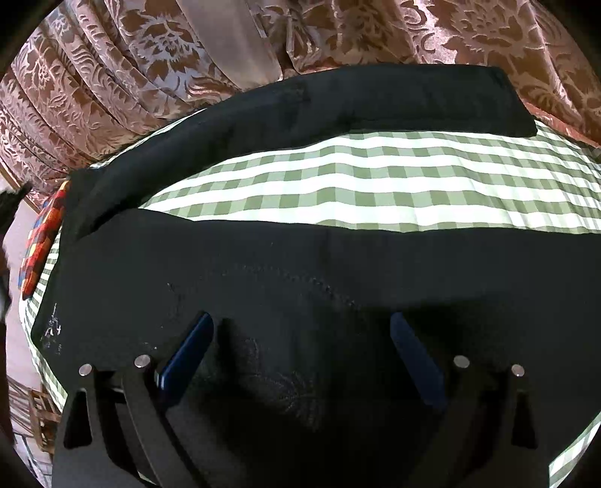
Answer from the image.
The point at (354, 384) and the point at (356, 150) differ in depth, and the closer of them is the point at (354, 384).
The estimated depth of the point at (346, 325) from the camera is 10.8 centimeters.
The z-distance from the camera to the point at (296, 124) is 20.2 centimeters.
In the real scene, the point at (210, 378) and the point at (354, 384) are separated by 7.3 centimeters, point to point.
